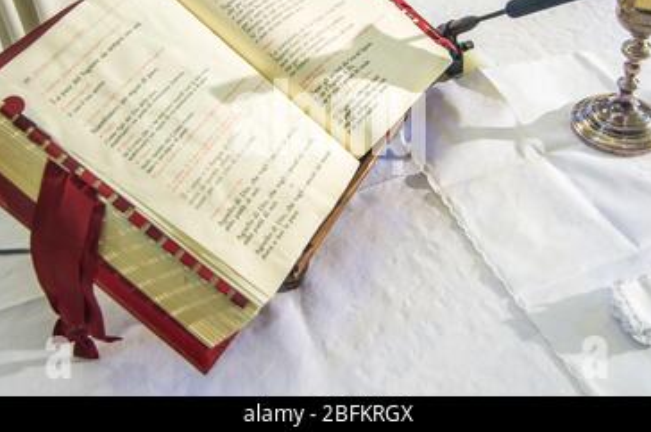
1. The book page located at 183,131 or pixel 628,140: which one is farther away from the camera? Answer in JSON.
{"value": "pixel 628,140"}
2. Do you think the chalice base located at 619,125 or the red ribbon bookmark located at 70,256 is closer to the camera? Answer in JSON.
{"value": "red ribbon bookmark"}
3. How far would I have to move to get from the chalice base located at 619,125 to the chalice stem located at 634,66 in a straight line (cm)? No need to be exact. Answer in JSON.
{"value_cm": 7}
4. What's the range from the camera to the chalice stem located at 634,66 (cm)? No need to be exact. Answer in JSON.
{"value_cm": 113}
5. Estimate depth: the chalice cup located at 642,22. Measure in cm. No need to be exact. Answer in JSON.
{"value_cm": 108}
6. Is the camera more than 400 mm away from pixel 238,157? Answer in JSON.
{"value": true}
